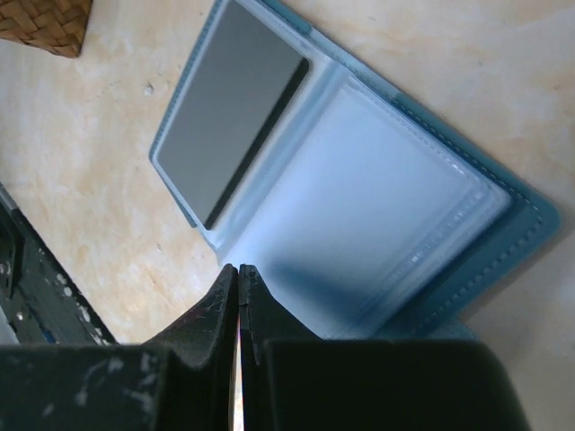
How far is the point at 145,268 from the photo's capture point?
226mm

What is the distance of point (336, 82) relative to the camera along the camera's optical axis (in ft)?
0.437

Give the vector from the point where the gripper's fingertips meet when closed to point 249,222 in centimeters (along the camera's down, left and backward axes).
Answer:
(-1.9, -0.2, -1.3)

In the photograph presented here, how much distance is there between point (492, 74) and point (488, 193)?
34 millimetres

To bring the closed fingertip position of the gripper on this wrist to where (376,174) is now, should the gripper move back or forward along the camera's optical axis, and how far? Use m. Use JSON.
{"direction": "back", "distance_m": 0.022}

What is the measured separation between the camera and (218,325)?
0.086 m

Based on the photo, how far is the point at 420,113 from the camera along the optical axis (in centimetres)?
12.3

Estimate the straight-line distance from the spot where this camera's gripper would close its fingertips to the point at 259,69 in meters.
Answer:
0.079

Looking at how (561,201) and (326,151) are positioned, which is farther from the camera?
(326,151)

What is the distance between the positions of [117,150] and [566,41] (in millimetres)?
224

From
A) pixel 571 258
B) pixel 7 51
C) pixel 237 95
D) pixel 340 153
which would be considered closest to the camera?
pixel 571 258

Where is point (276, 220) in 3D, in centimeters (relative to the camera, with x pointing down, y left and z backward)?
(0.2, 0.5, -15.2)

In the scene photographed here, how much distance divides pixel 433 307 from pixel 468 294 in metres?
0.011

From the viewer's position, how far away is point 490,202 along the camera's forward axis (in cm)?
10.6

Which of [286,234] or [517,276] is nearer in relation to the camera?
[517,276]

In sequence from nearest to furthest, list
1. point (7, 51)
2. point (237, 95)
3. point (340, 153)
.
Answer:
point (340, 153) < point (237, 95) < point (7, 51)

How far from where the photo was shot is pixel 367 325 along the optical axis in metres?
0.130

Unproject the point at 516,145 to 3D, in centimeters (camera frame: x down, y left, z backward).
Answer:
(-1.9, -6.2, -11.1)

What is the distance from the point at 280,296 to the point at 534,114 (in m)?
0.100

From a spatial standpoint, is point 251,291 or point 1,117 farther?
point 1,117

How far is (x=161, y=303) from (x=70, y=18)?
0.636ft

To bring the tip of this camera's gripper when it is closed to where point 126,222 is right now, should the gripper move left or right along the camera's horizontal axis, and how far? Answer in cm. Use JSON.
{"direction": "left", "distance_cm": 8.4}

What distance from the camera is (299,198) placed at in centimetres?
14.4

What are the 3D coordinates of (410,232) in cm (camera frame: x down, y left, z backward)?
(0.5, -3.6, -12.0)

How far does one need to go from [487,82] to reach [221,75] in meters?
0.102

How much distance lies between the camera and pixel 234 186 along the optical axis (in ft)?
0.540

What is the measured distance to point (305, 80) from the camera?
140 millimetres
